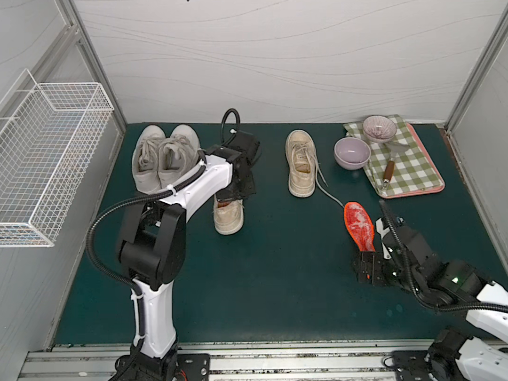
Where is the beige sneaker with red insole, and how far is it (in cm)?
(300, 145), 107.9 cm
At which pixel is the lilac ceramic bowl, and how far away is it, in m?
(351, 153), 1.125 m
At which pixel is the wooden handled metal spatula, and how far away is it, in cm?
(395, 149), 113.6 cm
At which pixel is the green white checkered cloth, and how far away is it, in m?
(405, 173), 1.096 m
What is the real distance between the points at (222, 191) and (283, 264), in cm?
33.7
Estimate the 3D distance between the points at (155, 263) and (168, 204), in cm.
8.9
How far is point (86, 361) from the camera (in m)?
0.780
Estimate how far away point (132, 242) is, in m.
0.528
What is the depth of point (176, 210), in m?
0.520
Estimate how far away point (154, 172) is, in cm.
100.1
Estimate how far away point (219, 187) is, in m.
0.666
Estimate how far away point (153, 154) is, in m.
1.032
